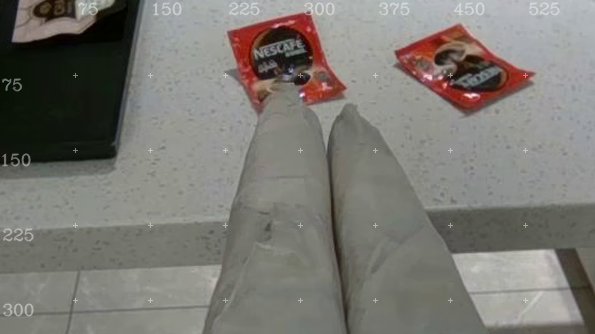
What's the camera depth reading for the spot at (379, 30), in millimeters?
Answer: ~569 mm
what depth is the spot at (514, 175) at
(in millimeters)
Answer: ~450 mm
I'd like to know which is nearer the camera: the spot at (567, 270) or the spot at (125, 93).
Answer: the spot at (125, 93)
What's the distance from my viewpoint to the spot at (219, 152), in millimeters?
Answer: ~466 mm
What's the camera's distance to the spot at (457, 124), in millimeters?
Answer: ~486 mm
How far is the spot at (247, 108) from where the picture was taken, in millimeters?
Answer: ~500 mm
